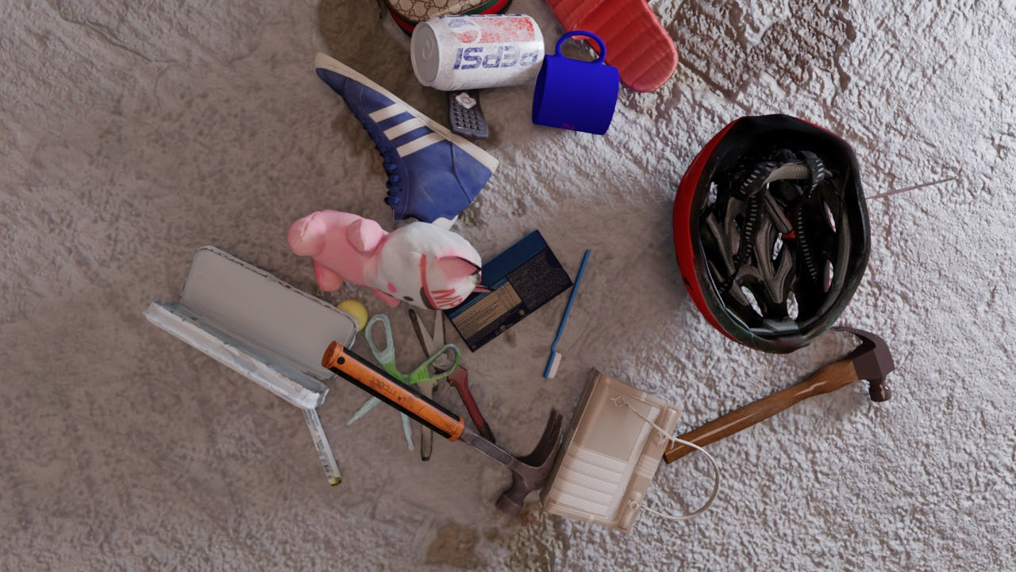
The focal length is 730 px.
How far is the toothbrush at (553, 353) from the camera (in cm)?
89.8
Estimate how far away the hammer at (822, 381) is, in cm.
93.3
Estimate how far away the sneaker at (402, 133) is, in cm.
82.6
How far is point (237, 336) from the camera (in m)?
0.76
